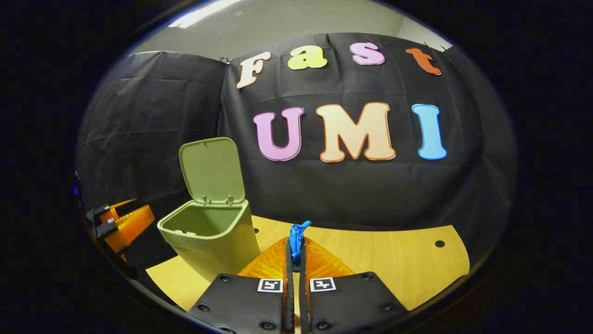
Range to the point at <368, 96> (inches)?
20.6 inches.
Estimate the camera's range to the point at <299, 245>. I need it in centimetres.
11.9 centimetres.
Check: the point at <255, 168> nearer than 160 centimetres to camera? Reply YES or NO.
YES.
